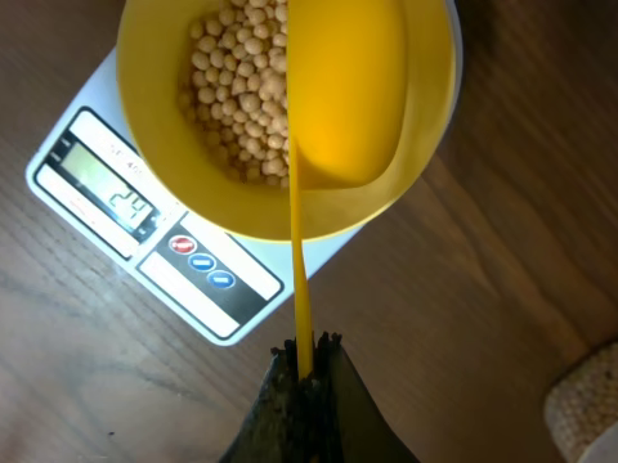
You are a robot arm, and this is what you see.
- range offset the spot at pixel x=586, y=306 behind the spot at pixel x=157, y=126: 4.0 inches
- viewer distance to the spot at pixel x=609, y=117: 9.2 inches
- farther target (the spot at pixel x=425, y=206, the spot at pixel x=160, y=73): The spot at pixel x=425, y=206
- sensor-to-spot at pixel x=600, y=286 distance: 10.2 inches
